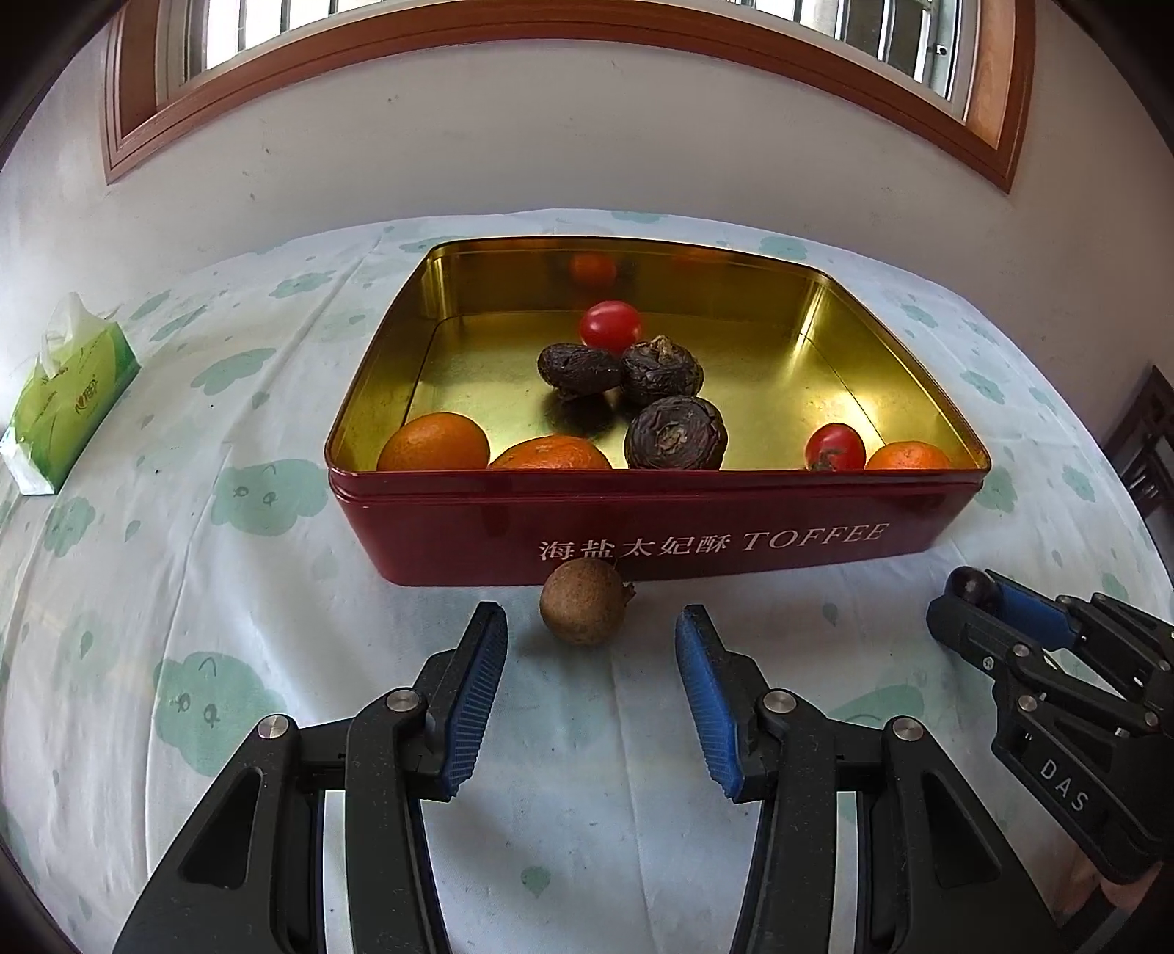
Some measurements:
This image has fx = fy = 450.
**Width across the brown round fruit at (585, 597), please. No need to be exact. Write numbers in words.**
Two centimetres

